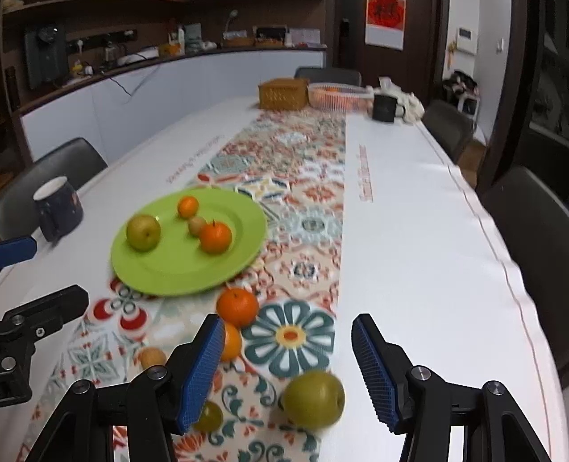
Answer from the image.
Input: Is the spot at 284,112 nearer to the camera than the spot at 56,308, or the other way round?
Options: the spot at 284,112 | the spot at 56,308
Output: the spot at 56,308
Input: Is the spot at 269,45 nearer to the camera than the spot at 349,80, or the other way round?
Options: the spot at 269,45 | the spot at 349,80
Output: the spot at 349,80
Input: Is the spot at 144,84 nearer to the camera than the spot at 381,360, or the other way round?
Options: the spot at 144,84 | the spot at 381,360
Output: the spot at 381,360
